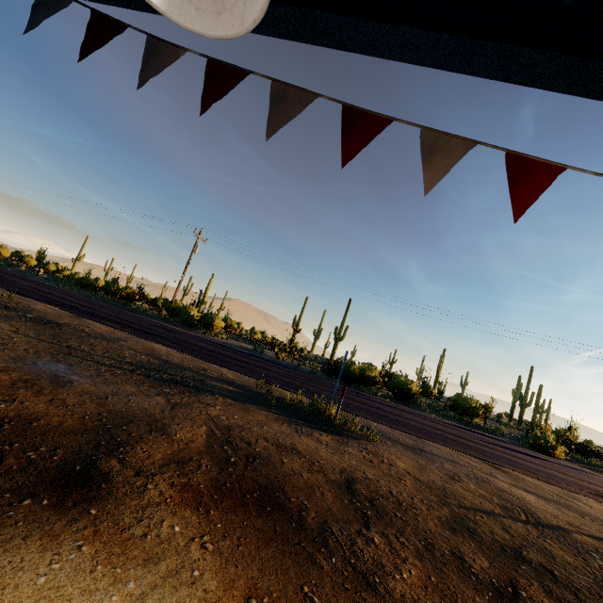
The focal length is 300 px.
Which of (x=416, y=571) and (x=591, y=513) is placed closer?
(x=416, y=571)

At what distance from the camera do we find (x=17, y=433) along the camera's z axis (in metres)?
3.06

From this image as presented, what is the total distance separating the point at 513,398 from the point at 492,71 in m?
52.4

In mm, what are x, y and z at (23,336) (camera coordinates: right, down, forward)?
(-5862, 744, 6348)

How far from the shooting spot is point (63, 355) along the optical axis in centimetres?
597

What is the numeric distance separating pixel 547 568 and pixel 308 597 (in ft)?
11.9

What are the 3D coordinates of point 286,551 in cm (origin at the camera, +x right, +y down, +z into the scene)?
(-13, 221, 267)

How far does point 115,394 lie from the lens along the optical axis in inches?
192

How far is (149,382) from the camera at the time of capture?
612cm

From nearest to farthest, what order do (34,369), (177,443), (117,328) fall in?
1. (177,443)
2. (34,369)
3. (117,328)

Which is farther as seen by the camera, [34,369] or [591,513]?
[591,513]

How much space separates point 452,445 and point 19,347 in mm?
11387

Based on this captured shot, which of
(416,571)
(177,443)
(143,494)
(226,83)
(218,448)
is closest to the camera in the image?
(226,83)

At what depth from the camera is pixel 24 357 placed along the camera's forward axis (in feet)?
17.1

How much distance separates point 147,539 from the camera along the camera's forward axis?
7.44ft

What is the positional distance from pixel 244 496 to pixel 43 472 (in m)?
1.86

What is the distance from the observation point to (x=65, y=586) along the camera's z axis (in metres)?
1.78

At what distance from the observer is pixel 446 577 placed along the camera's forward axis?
3.08 m

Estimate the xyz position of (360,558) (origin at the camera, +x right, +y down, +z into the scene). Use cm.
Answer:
(56, 245, 288)

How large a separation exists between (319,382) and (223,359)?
5704 millimetres

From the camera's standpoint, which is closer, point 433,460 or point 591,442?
point 433,460

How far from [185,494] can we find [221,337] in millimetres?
19776

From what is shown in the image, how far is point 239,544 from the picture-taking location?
8.38ft
